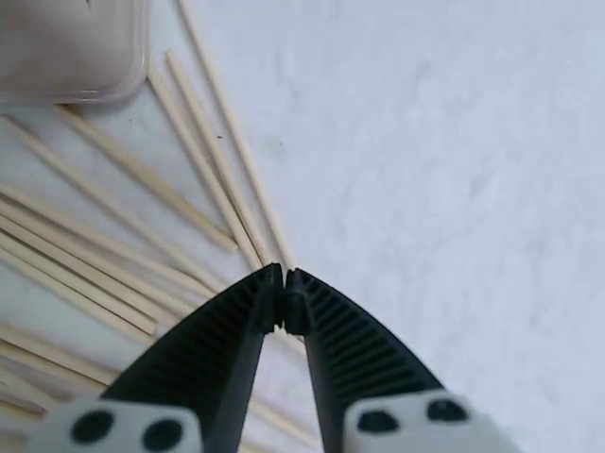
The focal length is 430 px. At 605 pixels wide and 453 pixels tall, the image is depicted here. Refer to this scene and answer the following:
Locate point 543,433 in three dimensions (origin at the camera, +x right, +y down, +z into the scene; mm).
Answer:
(109, 98, 201)

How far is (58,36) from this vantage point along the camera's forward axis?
13.0 cm

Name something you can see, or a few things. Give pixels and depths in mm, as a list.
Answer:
- basket (71, 48): 139 mm
- chopsticks (203, 169): 193 mm

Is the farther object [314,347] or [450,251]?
[450,251]

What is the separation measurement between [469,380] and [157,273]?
153 mm

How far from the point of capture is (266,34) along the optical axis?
192 millimetres

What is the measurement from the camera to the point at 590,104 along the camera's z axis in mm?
194

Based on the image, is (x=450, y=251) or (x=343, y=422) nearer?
(x=343, y=422)

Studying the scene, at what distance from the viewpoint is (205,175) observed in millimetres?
193

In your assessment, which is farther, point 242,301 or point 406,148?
point 406,148

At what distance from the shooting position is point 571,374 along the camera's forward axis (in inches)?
7.87

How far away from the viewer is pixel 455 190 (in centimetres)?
19.6

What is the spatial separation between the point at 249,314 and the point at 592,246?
6.67 inches

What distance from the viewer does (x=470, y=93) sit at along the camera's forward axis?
19.4 cm

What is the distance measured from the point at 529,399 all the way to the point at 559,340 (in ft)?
0.102

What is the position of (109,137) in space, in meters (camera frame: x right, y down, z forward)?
(-0.091, -0.040, 0.193)

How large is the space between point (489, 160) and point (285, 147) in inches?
3.67

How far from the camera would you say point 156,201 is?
19.5 cm
